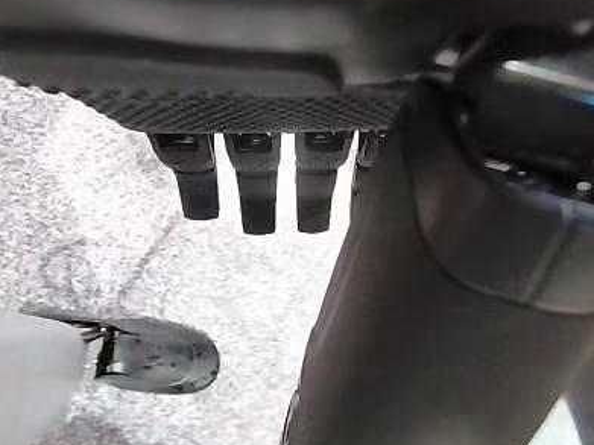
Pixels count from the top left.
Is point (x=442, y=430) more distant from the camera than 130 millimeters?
No.

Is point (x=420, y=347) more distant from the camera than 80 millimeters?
No.

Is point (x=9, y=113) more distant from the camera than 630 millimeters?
No.

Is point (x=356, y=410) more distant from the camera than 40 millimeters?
Yes.

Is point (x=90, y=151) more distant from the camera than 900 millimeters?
No.

